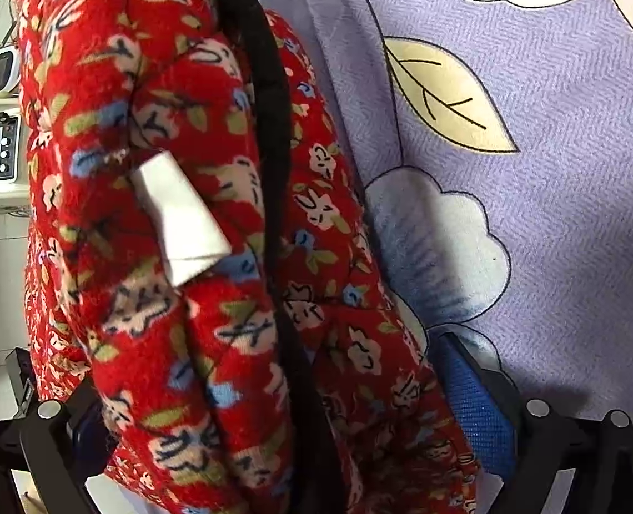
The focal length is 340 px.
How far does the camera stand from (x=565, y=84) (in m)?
0.090

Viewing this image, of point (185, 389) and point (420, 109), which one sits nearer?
point (185, 389)

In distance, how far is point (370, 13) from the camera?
0.453 feet

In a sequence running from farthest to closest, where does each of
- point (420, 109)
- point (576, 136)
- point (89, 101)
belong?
1. point (420, 109)
2. point (576, 136)
3. point (89, 101)

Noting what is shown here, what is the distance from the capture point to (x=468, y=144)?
0.404 feet

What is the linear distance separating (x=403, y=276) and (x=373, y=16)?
0.129m

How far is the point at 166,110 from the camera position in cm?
5.2

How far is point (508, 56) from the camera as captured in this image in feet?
0.336

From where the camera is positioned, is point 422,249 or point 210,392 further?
point 422,249

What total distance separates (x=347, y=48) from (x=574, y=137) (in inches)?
4.59

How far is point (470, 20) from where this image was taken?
109 mm

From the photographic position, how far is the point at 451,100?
0.406 ft

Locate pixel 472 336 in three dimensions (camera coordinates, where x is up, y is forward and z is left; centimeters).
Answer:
(-3.4, 13.3, -6.7)

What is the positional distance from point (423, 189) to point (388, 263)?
3.8 centimetres

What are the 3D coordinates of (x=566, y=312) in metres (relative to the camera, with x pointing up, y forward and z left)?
(-0.022, 0.104, -0.096)

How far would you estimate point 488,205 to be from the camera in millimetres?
122

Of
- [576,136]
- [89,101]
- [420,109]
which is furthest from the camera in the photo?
[420,109]

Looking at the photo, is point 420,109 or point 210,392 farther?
point 420,109

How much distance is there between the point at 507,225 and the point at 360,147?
7.8 cm

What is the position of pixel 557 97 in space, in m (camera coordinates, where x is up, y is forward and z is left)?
(0.058, 0.094, -0.092)

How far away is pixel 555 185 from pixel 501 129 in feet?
0.100

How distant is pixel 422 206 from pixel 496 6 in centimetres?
9.7

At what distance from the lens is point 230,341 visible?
5.7 centimetres
